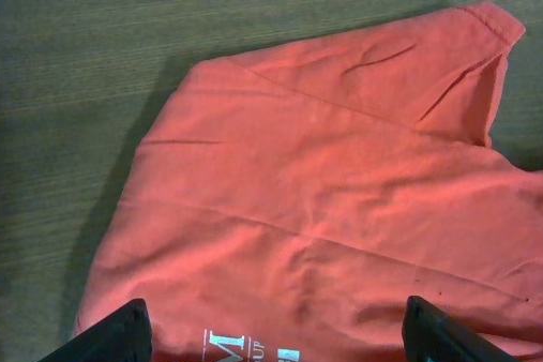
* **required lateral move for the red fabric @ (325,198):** Right
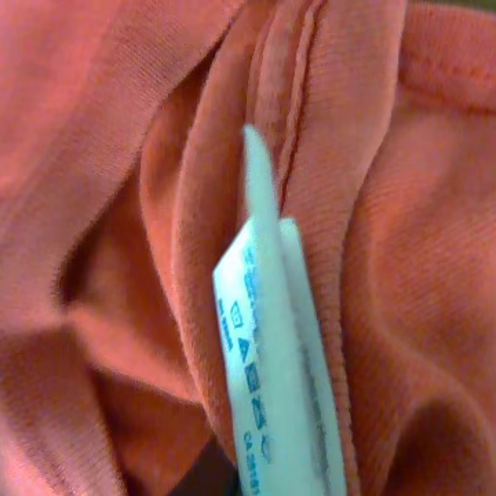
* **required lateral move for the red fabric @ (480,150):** Right
